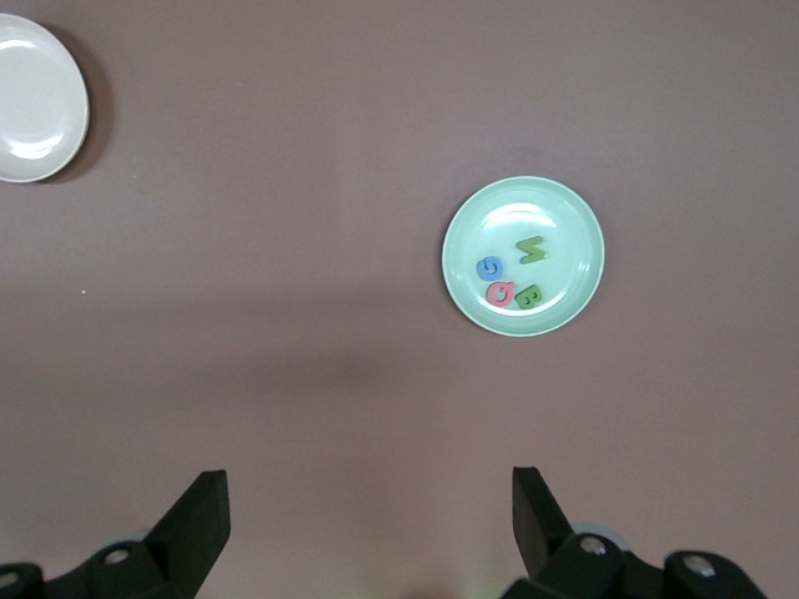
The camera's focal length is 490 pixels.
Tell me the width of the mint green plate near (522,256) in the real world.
19.7 centimeters
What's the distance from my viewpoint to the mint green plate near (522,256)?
61.5 centimeters
